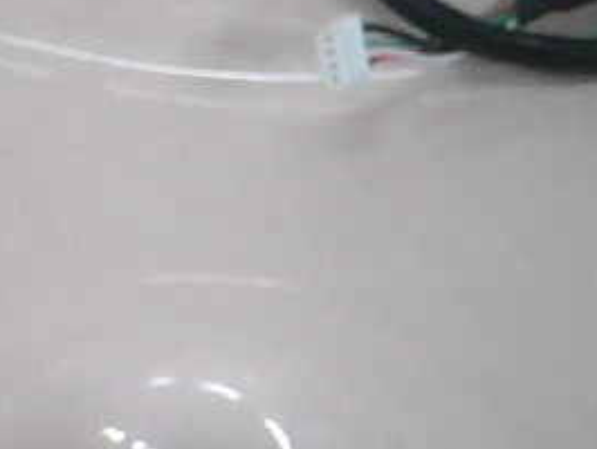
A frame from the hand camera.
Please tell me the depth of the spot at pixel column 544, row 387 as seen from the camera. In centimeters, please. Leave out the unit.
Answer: 12
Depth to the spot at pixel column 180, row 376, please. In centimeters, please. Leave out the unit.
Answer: 12
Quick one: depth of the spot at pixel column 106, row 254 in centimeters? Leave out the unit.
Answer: 12
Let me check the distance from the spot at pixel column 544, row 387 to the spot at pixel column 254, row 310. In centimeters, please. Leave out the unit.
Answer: 3
